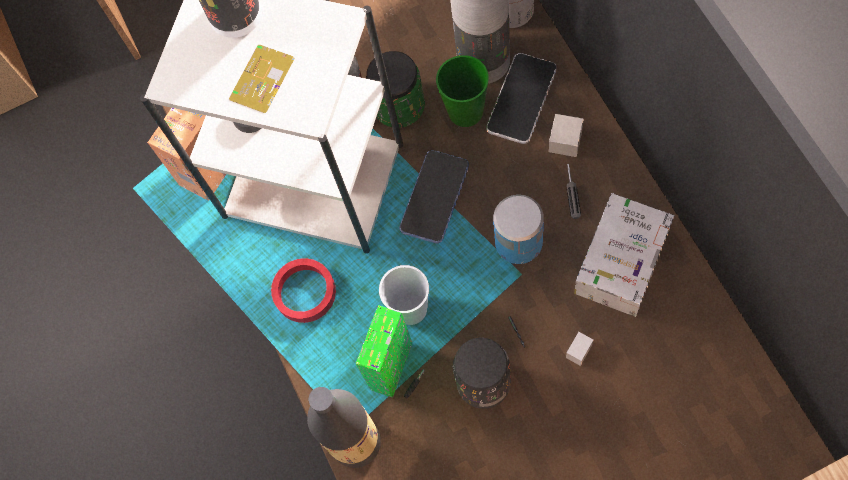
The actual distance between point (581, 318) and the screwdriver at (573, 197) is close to 0.2 m.
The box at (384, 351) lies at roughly 1.5 m from the camera.
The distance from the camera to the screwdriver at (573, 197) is 1.7 m.
